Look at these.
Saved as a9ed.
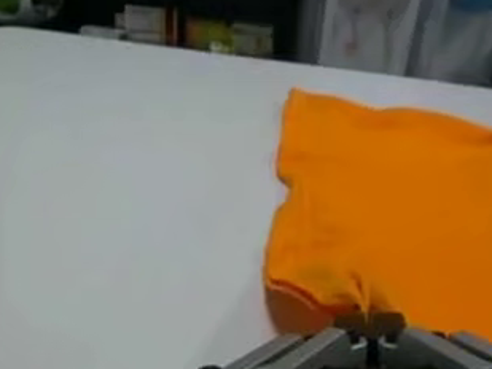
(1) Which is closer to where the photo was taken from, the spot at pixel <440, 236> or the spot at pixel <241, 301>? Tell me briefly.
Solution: Looks like the spot at pixel <241, 301>.
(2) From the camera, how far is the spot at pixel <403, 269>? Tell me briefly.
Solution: 34.1 centimeters.
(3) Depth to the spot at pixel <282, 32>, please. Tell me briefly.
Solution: 197.0 centimeters or so.
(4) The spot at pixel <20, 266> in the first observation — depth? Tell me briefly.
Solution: About 33.3 centimeters.
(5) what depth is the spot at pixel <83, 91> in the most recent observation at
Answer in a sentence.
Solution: It's roughly 58.1 centimeters from the lens.
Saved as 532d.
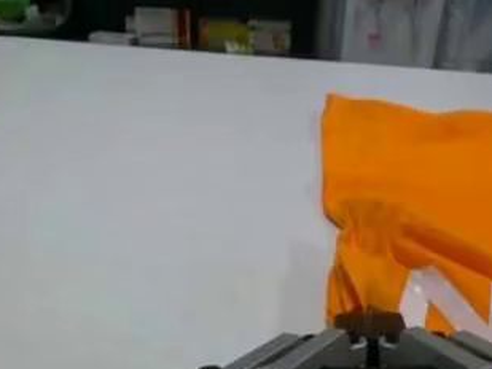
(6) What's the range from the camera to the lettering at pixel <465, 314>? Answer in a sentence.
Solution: That's 25.0 centimeters.
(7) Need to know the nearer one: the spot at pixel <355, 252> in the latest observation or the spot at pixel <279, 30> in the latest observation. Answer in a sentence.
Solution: It looks like the spot at pixel <355, 252> in the latest observation is nearer.
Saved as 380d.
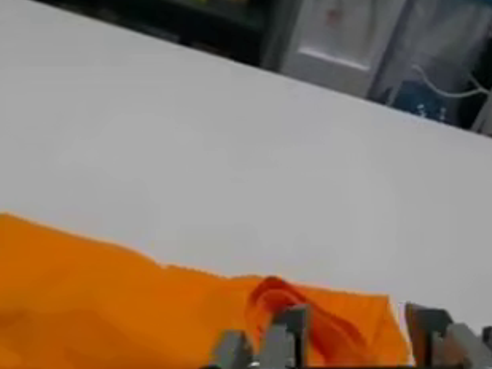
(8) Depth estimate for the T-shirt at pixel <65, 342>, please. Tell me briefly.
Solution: Somewhere near 27.7 centimeters.
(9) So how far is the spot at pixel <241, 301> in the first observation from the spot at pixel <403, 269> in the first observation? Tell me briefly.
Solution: Around 11.2 centimeters.
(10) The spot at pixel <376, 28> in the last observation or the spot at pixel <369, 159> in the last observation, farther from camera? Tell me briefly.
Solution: Probably the spot at pixel <376, 28> in the last observation.
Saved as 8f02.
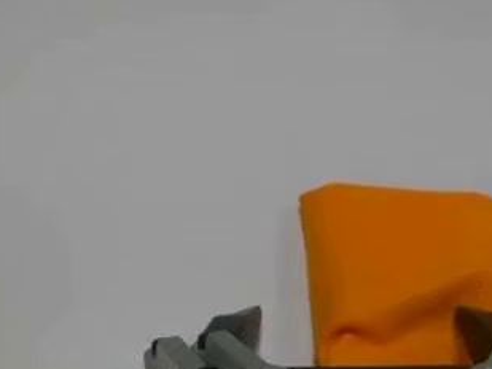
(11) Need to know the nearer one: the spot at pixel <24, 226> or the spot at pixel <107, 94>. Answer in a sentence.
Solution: That's the spot at pixel <24, 226>.
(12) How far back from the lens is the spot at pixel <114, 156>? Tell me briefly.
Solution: 30.7 centimeters from the camera.
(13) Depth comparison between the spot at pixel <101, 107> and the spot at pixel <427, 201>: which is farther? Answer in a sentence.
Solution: The spot at pixel <101, 107> is the farther one.
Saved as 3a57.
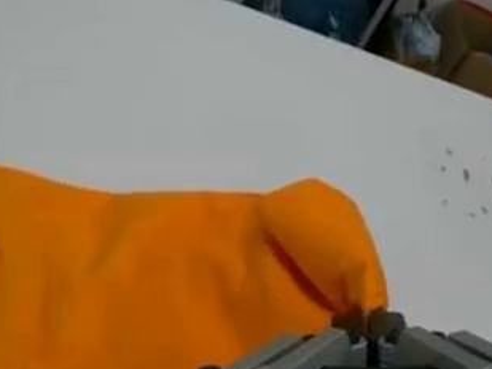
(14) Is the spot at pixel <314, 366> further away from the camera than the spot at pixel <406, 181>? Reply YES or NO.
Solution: NO
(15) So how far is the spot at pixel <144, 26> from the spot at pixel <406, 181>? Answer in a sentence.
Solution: My estimate is 26.3 centimeters.
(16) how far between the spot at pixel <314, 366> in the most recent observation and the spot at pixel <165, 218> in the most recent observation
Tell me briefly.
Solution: ~16.5 centimeters
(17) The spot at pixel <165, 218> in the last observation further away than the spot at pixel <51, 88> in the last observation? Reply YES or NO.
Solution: NO
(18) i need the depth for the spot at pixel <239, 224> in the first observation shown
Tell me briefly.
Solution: 38.3 centimeters, roughly.
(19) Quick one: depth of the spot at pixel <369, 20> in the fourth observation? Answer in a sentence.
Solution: The camera is 46.2 centimeters from the spot at pixel <369, 20> in the fourth observation.
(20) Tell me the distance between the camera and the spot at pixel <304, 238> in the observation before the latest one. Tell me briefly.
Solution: Somewhere near 27.1 centimeters.
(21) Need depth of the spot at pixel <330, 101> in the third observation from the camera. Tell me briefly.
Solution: Somewhere near 62.2 centimeters.
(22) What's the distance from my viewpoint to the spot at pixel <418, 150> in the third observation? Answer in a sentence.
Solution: I'd say 58.1 centimeters.
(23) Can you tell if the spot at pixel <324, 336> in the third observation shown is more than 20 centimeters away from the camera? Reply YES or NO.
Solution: YES
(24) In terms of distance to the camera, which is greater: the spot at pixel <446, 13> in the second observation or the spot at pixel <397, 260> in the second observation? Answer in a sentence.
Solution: The spot at pixel <446, 13> in the second observation is the more distant one.
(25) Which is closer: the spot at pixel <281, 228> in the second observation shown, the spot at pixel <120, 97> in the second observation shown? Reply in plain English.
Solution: The spot at pixel <281, 228> in the second observation shown, I think.
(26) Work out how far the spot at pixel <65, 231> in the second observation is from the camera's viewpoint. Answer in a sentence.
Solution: It's roughly 32.1 centimeters from the lens.
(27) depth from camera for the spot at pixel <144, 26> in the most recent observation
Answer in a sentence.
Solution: Its depth is about 46.4 centimeters.
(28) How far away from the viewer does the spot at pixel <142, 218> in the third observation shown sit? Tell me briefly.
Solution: Maybe 39.6 centimeters.
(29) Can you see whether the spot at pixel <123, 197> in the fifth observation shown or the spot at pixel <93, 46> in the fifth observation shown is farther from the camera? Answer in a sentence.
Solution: It would be the spot at pixel <93, 46> in the fifth observation shown.
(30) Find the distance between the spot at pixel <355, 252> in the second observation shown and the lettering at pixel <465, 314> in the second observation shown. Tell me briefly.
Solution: ~6.8 centimeters
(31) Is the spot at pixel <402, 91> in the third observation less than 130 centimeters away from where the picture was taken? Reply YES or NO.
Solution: NO
